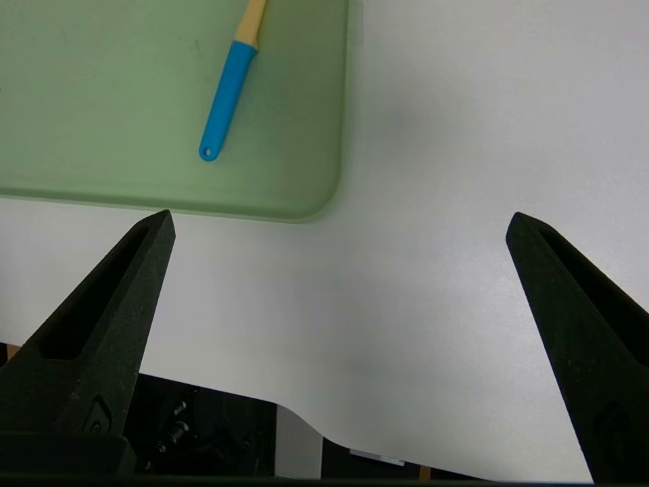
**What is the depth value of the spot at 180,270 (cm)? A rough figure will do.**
33cm

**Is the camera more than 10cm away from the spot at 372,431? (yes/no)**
Yes

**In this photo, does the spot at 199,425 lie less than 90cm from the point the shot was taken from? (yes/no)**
Yes

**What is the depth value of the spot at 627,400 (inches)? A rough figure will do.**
3in

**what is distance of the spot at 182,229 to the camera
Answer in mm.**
323mm

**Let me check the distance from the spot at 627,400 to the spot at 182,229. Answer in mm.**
298mm

